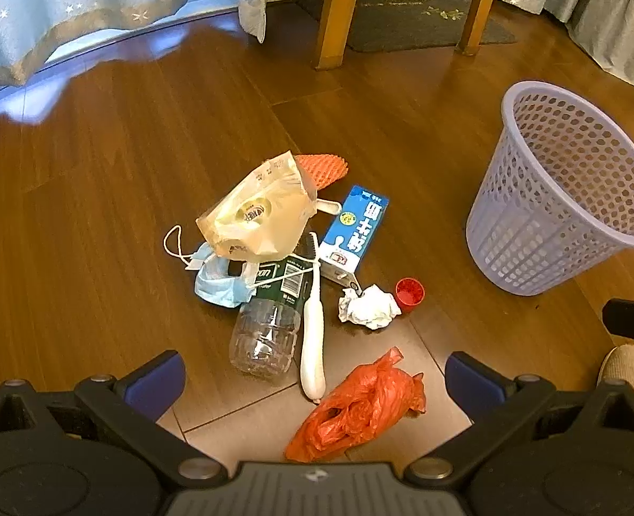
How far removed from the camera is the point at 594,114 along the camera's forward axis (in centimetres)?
38.9

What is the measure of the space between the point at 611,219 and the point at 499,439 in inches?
19.78

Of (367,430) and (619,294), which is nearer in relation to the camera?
(367,430)

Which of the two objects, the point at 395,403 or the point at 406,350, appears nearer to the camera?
the point at 395,403

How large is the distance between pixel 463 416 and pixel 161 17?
870 millimetres

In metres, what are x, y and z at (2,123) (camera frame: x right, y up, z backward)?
(-0.606, 0.257, -0.552)

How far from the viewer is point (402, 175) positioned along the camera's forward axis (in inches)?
22.59

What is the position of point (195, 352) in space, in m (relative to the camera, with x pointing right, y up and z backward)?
(-0.133, -0.103, -0.413)

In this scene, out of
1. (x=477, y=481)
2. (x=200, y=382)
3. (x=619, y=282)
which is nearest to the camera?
(x=477, y=481)

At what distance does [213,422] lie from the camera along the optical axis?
378 millimetres

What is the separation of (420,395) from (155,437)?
37.2 centimetres

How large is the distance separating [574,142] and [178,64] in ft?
2.23

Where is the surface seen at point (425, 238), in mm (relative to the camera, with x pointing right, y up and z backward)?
(146, 26, -522)

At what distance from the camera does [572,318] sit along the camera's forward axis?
1.608 feet

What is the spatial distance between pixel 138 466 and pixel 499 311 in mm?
505

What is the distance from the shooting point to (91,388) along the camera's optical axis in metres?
0.08

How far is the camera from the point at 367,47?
0.75 meters

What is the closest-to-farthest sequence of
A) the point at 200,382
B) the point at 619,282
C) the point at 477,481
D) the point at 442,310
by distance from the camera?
1. the point at 477,481
2. the point at 200,382
3. the point at 442,310
4. the point at 619,282

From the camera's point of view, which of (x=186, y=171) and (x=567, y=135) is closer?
(x=567, y=135)

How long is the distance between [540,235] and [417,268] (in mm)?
171

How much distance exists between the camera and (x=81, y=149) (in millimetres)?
534

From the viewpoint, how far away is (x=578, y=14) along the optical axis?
3.287 feet

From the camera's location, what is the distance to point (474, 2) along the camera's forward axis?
683mm
